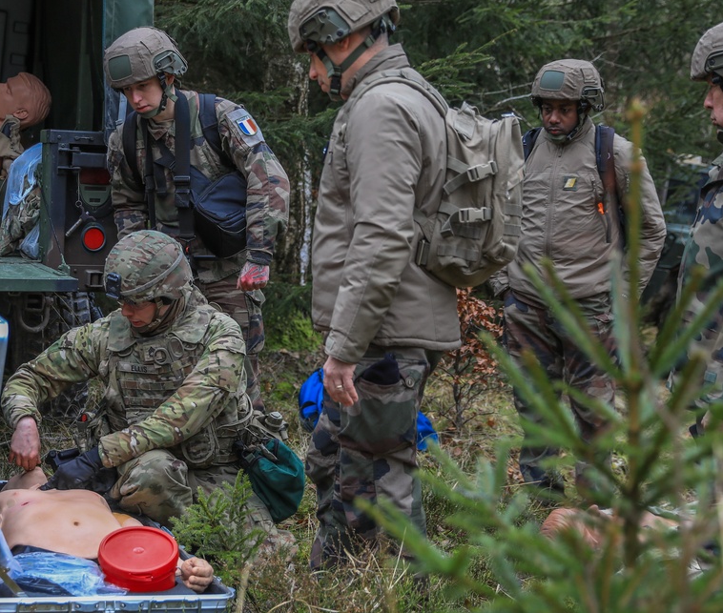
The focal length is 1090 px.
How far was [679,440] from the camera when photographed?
1.33 metres

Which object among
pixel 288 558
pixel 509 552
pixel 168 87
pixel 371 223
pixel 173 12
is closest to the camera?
pixel 509 552

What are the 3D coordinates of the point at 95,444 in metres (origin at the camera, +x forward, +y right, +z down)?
(4.23, -1.05, 0.54)

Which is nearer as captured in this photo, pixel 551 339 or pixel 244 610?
pixel 244 610

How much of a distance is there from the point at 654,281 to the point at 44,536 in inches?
361

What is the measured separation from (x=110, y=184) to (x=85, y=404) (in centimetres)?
134

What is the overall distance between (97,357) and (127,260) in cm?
51

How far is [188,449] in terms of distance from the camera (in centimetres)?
432

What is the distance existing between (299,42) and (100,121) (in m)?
2.68

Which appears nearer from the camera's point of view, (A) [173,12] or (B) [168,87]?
(B) [168,87]

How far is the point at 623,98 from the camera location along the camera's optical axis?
32.2 feet

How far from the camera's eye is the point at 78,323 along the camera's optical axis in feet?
18.0

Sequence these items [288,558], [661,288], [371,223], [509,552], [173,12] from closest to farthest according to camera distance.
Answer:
[509,552], [371,223], [288,558], [173,12], [661,288]

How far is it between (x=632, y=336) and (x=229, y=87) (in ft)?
22.9

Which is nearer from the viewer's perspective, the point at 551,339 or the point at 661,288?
the point at 551,339

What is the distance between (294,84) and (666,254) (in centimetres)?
548

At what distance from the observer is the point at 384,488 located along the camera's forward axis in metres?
3.55

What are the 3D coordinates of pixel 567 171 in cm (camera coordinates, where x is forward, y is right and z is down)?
(527, 99, -65)

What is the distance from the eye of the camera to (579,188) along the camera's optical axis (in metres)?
5.25

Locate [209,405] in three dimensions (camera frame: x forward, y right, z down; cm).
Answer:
(418, -59, 38)

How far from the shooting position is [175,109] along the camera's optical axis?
490cm

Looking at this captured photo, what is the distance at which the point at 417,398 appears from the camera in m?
3.58

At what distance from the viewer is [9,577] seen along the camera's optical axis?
3.14 meters
